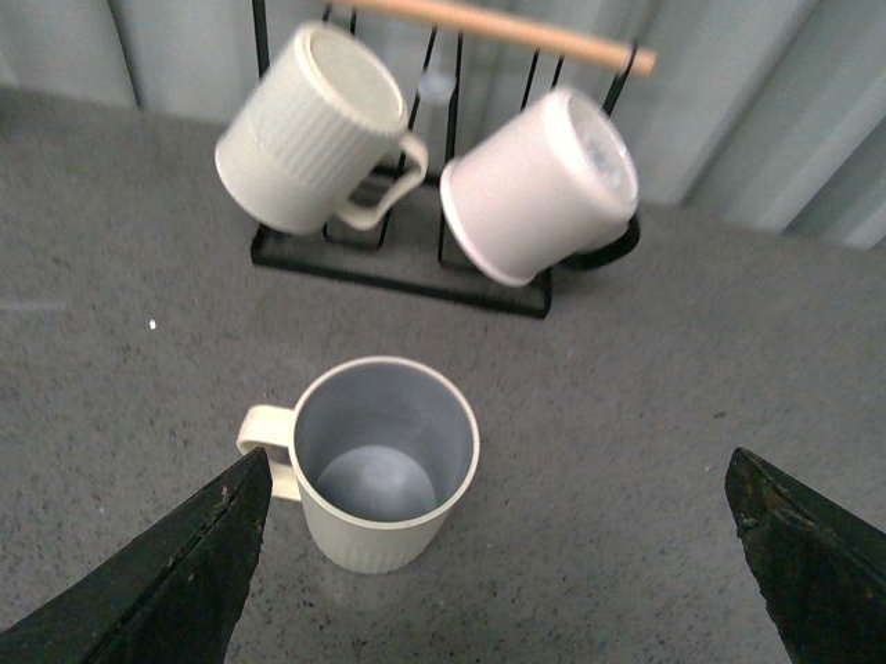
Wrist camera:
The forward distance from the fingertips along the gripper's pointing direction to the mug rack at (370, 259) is 32.1 centimeters.
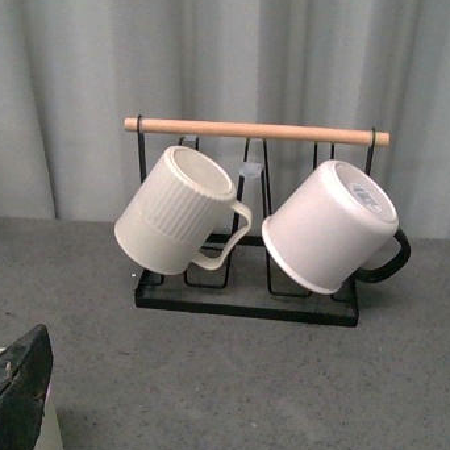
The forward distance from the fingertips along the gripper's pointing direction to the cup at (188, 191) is 32.1 centimeters.
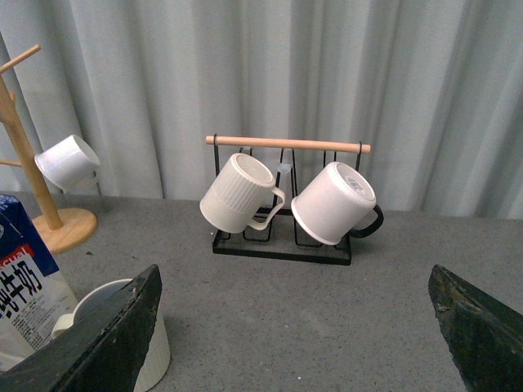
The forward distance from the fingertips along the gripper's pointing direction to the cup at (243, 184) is 32.2 centimeters.
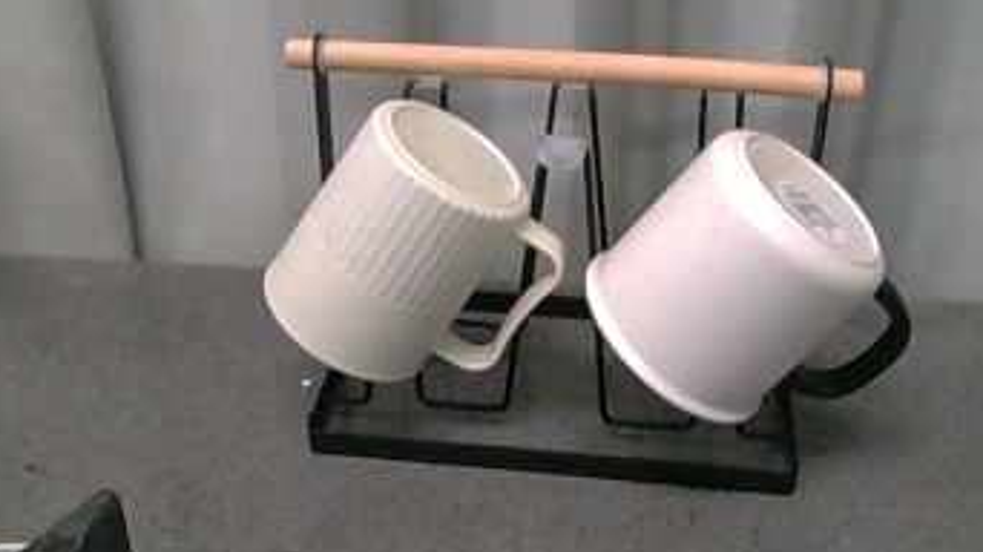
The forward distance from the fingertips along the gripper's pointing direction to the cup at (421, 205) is 32.1 centimeters.
